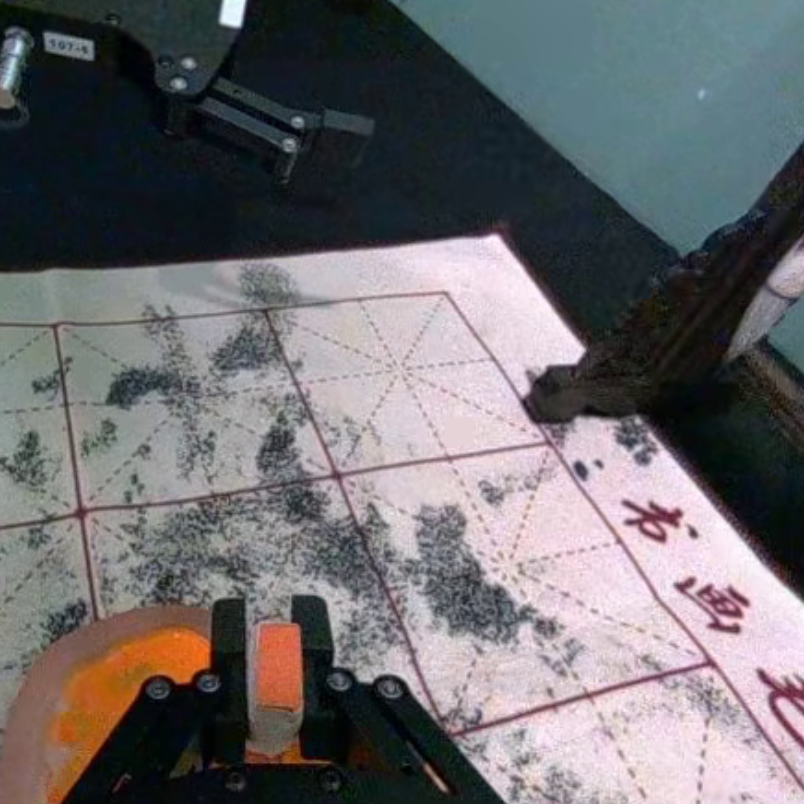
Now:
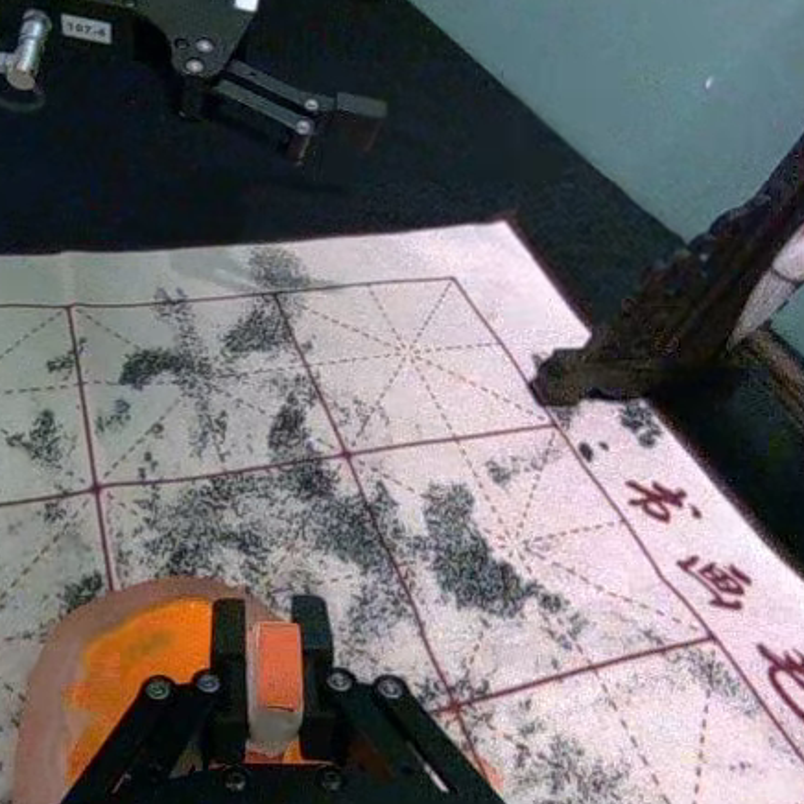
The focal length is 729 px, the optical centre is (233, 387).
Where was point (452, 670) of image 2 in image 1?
[444, 698]
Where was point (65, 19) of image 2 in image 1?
[47, 36]
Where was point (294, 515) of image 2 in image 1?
[283, 538]
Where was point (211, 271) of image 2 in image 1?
[200, 288]
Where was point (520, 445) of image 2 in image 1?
[514, 464]
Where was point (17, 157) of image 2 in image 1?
[5, 173]
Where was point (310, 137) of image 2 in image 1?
[297, 155]
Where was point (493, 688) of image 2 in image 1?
[486, 718]
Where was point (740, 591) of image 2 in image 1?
[739, 613]
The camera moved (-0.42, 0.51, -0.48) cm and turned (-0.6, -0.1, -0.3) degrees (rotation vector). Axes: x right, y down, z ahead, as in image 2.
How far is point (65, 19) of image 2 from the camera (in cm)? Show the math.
Match in image 1: (47, 36)
Lens distortion: small
With the camera's turn undone = (47, 36) rotated by (0.6, 0.1, 0.3) degrees = (49, 26)
Shift in x = 49 - 65 = -16 px
Pixels from centre = 49 - 233 = -184 px
Depth = (focal length * move right - pixels from centre * move ahead) / shift = (729 * (-0.42) - (-184) * (-0.48)) / (-16) = (-306.18 - 88.32) / (-16) = -394.5 / (-16) = 24.7 cm
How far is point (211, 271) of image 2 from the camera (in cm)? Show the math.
Match in image 1: (200, 288)
Lens distortion: small
With the camera's turn undone = (200, 288) rotated by (0.6, 0.1, 0.3) degrees = (202, 280)
Shift in x = 202 - 211 = -9 px, too small to triangulate
Depth by eye: about 35.8 cm
